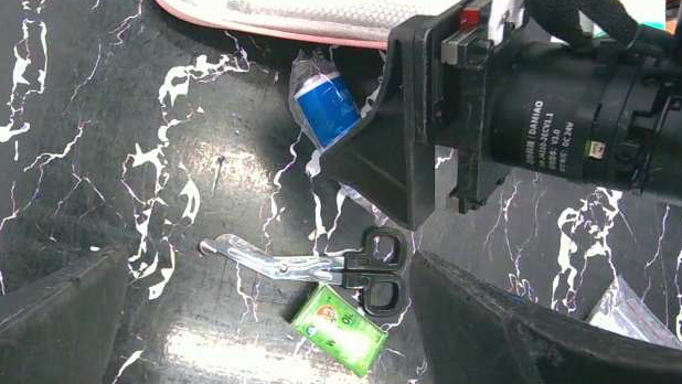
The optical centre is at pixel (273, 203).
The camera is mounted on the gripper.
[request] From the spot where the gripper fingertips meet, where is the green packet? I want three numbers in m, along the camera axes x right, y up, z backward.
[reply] 0.038, -0.058, -0.154
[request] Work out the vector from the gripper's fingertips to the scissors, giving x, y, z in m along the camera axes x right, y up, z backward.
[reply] 0.061, -0.029, -0.180
